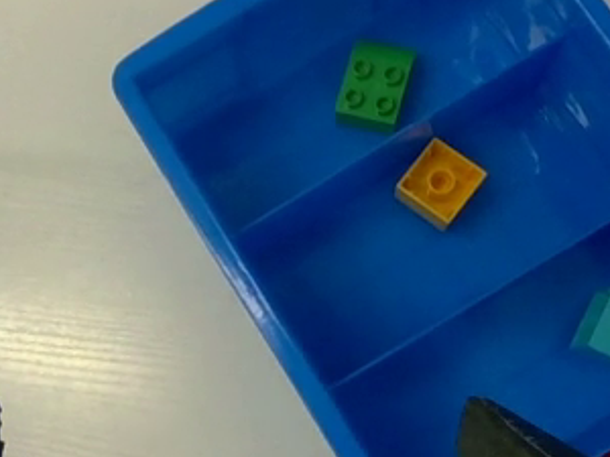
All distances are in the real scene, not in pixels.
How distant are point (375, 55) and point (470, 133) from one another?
64 mm

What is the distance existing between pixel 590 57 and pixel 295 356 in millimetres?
189

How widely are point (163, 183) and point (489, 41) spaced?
190 millimetres

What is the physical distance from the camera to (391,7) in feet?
1.468

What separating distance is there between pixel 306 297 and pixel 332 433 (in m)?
0.107

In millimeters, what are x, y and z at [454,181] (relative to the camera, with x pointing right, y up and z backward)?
(73, 22, -404)

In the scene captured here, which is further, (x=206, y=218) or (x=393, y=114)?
(x=393, y=114)

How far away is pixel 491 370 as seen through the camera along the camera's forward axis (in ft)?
1.323

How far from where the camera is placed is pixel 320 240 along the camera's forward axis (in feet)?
1.385

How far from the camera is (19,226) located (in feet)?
1.431

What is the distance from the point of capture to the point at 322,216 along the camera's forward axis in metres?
0.416

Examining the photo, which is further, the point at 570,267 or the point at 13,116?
the point at 13,116

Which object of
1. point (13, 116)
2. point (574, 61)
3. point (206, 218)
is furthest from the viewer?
point (13, 116)

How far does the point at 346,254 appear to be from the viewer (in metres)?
0.421

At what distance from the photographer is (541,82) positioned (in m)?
0.421

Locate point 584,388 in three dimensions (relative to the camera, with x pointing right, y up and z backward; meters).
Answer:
(0.139, -0.080, -0.399)

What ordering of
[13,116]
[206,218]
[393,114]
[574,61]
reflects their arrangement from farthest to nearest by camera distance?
[13,116], [393,114], [574,61], [206,218]

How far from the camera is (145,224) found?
0.434m

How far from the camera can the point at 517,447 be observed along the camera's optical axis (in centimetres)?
11.5

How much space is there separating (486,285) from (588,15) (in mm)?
135

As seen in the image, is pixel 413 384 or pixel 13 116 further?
pixel 13 116

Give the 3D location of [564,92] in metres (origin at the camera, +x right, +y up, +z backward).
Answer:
(0.128, 0.066, -0.412)

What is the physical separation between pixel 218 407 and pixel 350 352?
0.074 meters
